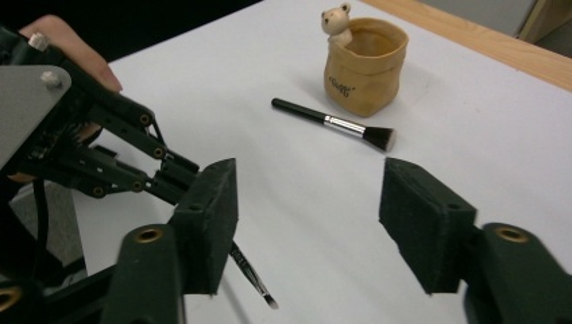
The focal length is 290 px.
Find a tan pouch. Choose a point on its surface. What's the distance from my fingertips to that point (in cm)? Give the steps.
Where the fingertips would meet: pixel (308, 178), depth ≈ 11.2 cm
Tan pouch: pixel (364, 64), depth ≈ 27.4 cm
Forward = object depth - fingertip depth = 27.4 - 11.2 = 16.2 cm
Right of the fingertips ≈ 6.6 cm
Down from the fingertips ≈ -9.8 cm
Straight-line distance = √(forward² + right² + down²) = √(16.2² + 6.6² + (-9.8)²) = 20.1 cm
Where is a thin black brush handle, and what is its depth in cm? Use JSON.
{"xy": [312, 115], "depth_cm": 33.0}
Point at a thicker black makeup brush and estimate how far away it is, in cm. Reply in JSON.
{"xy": [378, 137], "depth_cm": 29.1}
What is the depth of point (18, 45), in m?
0.147
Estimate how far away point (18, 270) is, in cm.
40.8
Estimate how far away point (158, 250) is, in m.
0.063
